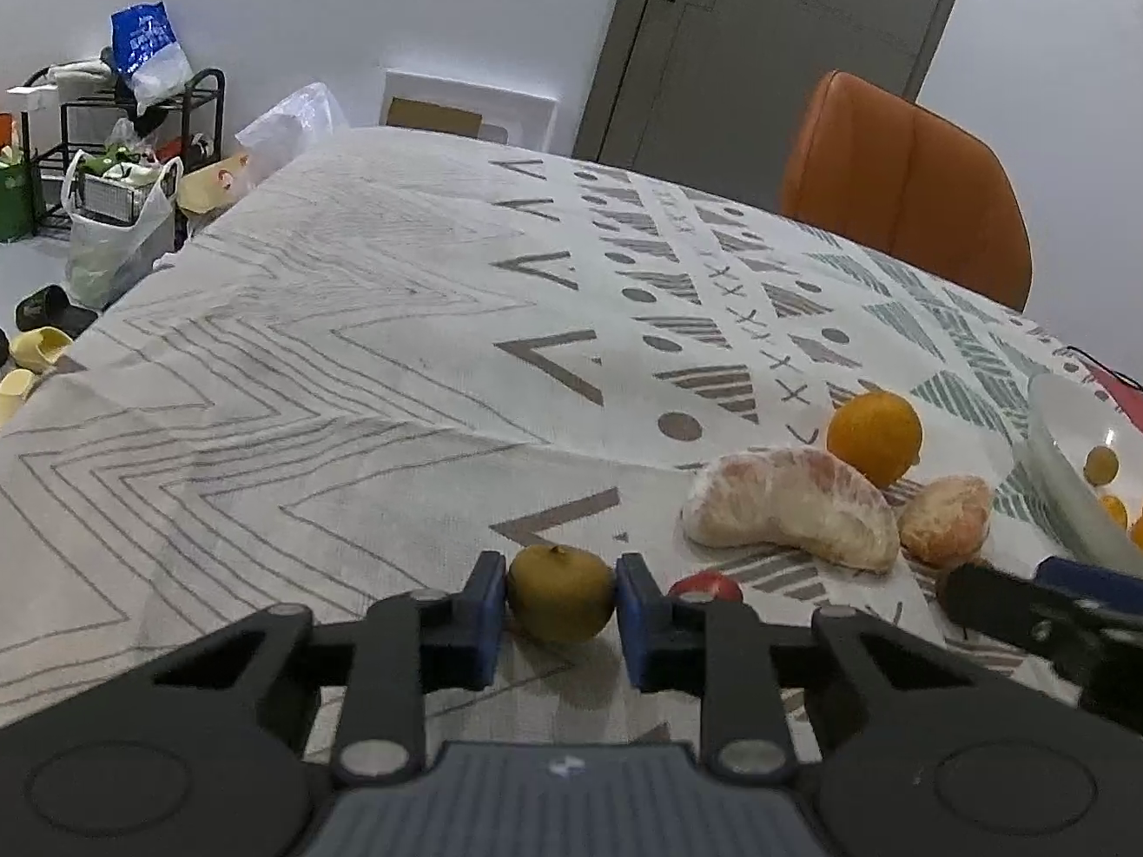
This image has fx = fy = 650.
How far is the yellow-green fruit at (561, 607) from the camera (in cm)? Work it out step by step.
True size: about 2.2 cm
Endpoints: (561, 545), (561, 642)
Size in pixels = 642 - 545 = 97 px
Distance = focal length * true size / size in pixels = 650 * 2.2 / 97 = 14.7 cm
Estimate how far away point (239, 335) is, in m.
0.225
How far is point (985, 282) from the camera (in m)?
0.809
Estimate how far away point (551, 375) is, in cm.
25.3
